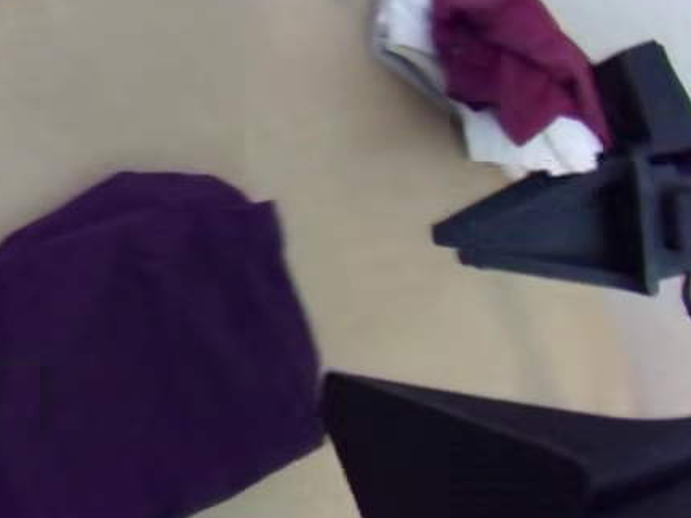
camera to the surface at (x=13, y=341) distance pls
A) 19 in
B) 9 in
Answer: B)
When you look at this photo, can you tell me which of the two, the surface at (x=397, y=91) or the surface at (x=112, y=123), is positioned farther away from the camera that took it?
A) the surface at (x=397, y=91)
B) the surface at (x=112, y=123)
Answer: A)
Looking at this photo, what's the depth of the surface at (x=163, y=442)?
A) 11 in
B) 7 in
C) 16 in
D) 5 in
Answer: A)
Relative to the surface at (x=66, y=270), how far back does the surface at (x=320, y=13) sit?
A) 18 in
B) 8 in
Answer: B)
